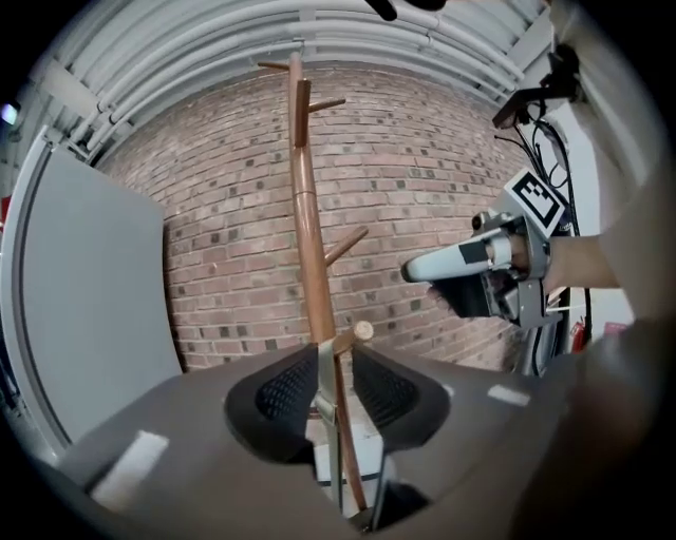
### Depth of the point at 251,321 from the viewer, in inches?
Approximately 19.8 in

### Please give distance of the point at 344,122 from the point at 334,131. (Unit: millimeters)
Approximately 76 mm

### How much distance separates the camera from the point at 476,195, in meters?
Approximately 0.583 m

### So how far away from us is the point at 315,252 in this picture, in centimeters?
Approximately 18.6 cm

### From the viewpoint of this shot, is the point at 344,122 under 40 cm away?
Nope

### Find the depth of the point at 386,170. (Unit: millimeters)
Approximately 550 mm

